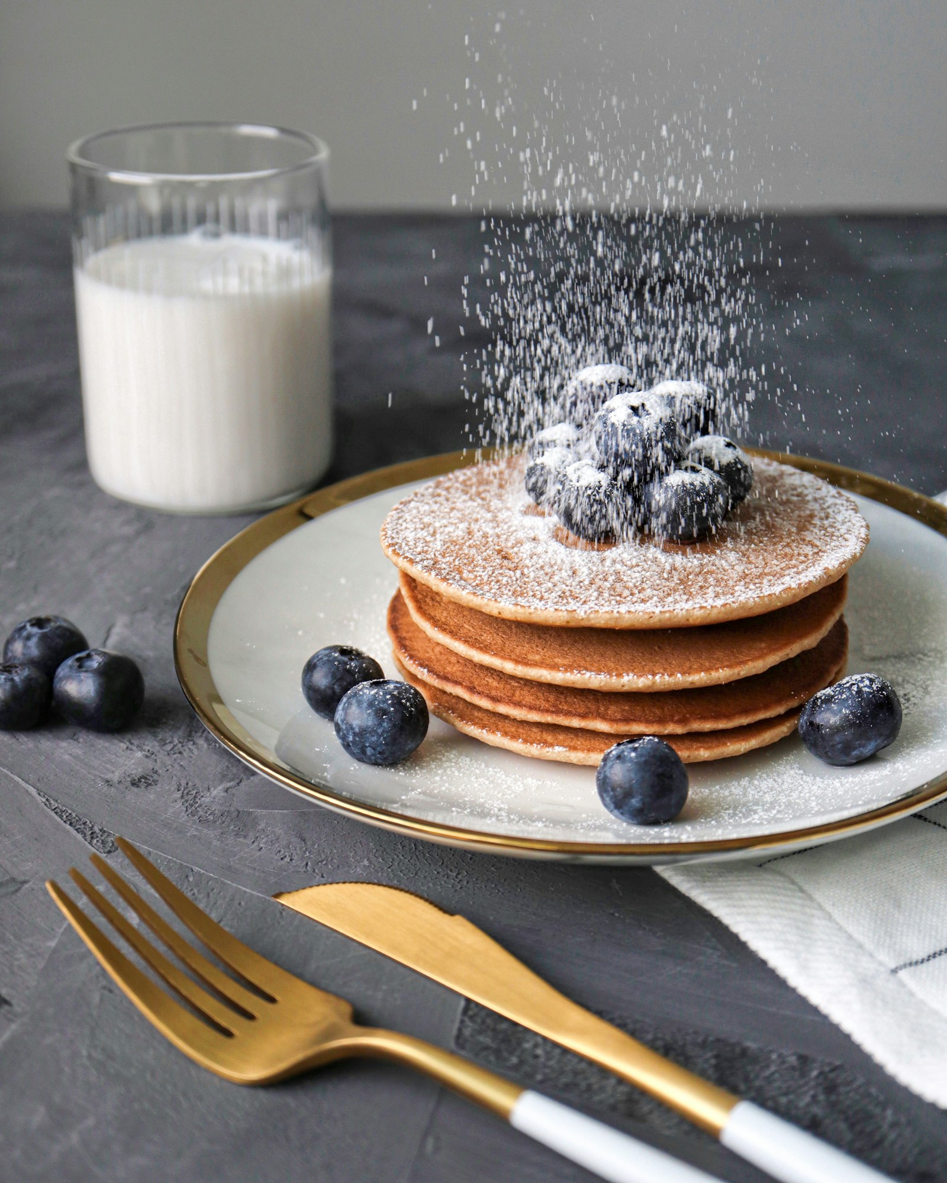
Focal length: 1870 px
Give the true size of the top pancake at (x=626, y=576) along its longest axis.
A) 7 centimetres B) 10 centimetres C) 5 centimetres D) 3 centimetres
=> B)
Depth reading at the blueberry at (x=851, y=719)?
A) 36 centimetres B) 74 centimetres C) 18 centimetres D) 151 centimetres
=> A)
What's the biggest dimension of the glass of milk at (x=203, y=314)?
A) 10 centimetres B) 6 centimetres C) 3 centimetres D) 19 centimetres
=> A)
how long is the thing, the stack of pancakes
A) 3 centimetres B) 9 centimetres C) 6 centimetres D) 15 centimetres
=> B)
Okay, the glass of milk at (x=203, y=314) versus the top pancake at (x=626, y=576): which one's closer to the camera?
A) the glass of milk B) the top pancake
=> B)
What's the range from the camera to the stack of pancakes?
A) 37 centimetres B) 56 centimetres
=> A)
